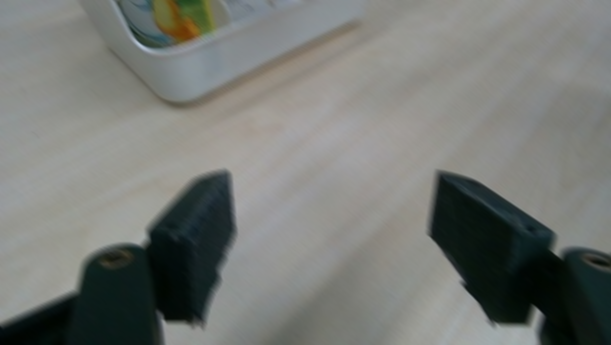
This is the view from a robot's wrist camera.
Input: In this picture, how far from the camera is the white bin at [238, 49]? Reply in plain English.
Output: In this image, the depth of the white bin at [238, 49] is roughly 8.6 inches.
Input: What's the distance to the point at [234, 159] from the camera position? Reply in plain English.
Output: Looking through the camera, the point at [234, 159] is about 8.0 inches away.
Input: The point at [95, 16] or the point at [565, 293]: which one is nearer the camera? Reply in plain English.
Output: When the point at [95, 16] and the point at [565, 293] are compared by distance to the camera, the closer is the point at [565, 293].
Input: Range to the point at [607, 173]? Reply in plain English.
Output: Judging by eye, the point at [607, 173] is 8.3 inches from the camera.
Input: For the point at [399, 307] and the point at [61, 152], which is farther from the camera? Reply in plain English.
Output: Of the two, the point at [399, 307] and the point at [61, 152], the farther is the point at [61, 152].
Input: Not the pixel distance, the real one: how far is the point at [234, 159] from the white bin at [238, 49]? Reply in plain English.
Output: The straight-line distance between the point at [234, 159] and the white bin at [238, 49] is 3.2 inches.
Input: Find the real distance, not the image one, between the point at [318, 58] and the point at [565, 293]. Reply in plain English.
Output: The distance from the point at [318, 58] to the point at [565, 293] is 9.8 inches.
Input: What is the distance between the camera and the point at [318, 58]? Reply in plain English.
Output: The camera's distance to the point at [318, 58] comes out to 10.8 inches.
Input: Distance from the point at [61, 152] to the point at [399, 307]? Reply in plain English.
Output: The point at [399, 307] and the point at [61, 152] sit about 8.8 inches from each other.
